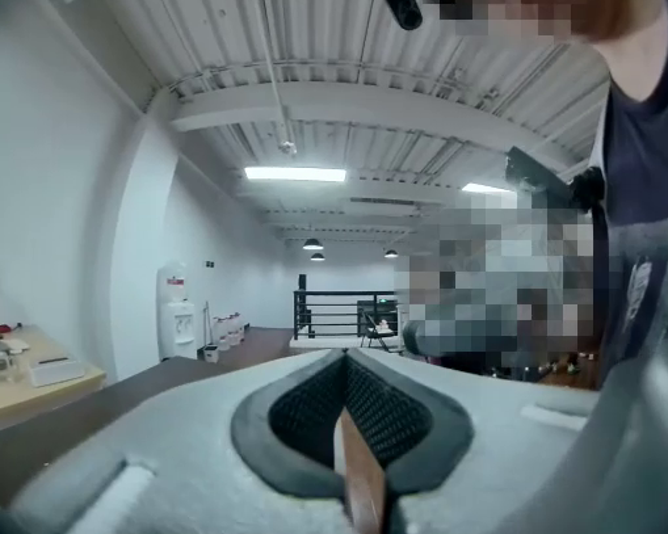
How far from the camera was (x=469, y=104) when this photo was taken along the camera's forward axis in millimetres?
1415

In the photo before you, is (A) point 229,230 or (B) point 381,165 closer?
(B) point 381,165

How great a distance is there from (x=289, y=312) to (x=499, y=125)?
5.550m

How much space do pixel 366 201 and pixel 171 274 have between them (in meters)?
3.304

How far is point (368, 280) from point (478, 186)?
3528 millimetres

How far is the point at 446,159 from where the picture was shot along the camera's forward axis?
8.069 ft

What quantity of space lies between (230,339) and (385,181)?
12.545ft

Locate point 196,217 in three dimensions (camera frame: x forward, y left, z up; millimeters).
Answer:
(2378, 1899, 659)

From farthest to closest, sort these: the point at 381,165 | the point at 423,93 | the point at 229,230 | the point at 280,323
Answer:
the point at 280,323 → the point at 229,230 → the point at 381,165 → the point at 423,93

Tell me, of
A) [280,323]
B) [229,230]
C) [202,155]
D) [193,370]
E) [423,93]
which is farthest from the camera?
[280,323]

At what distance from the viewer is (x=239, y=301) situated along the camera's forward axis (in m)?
3.844

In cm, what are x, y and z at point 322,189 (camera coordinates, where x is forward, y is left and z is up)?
(327.4, 21.4, 134.3)

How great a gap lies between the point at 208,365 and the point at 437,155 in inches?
132.26

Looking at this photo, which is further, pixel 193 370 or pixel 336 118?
pixel 336 118

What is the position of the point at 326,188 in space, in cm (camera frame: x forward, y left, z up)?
(327.4, 14.6, 136.8)

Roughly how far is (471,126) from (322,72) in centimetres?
156.9

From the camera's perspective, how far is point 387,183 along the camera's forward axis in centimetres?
329.2

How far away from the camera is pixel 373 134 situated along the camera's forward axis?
2.117 meters

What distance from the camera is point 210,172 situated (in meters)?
2.420

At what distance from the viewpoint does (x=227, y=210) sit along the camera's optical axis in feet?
10.451

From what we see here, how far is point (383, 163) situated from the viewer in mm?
2750

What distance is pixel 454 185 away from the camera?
3.250 meters

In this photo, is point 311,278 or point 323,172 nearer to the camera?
point 323,172
